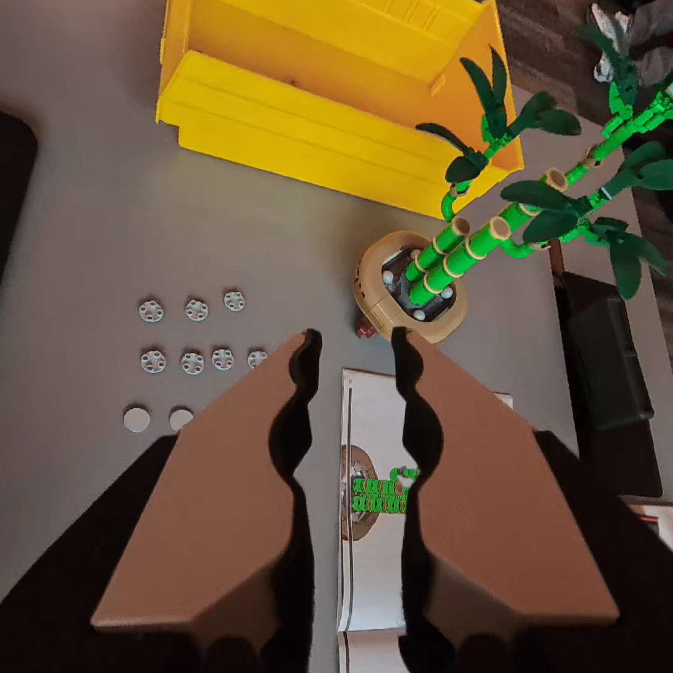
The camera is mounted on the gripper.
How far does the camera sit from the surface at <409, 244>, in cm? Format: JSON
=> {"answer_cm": 42}
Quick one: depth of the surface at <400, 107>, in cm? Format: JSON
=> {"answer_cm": 56}
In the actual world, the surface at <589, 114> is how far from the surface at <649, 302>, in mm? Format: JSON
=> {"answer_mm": 1918}
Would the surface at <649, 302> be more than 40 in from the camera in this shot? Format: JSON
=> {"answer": false}
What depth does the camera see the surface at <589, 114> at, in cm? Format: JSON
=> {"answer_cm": 215}
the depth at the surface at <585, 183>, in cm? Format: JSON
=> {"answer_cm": 65}
